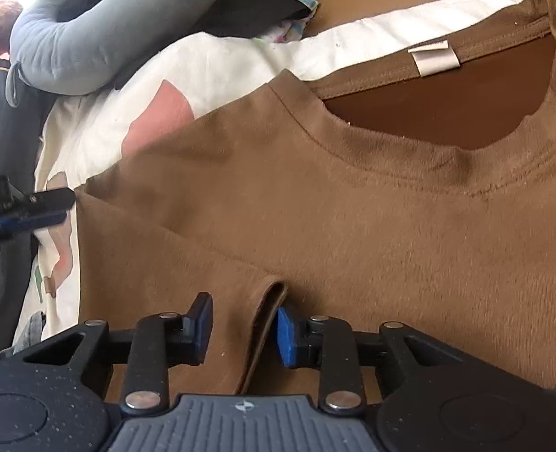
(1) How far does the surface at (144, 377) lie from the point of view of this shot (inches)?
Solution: Estimated at 2.3 inches.
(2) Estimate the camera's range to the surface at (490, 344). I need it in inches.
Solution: It's about 3.7 inches away.
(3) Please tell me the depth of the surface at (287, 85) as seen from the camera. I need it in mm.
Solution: It's roughly 204 millimeters from the lens.
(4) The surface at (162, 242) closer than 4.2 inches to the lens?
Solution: no
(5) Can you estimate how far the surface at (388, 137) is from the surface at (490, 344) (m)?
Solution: My estimate is 0.094 meters.
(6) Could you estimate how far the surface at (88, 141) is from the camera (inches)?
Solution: Approximately 10.8 inches.
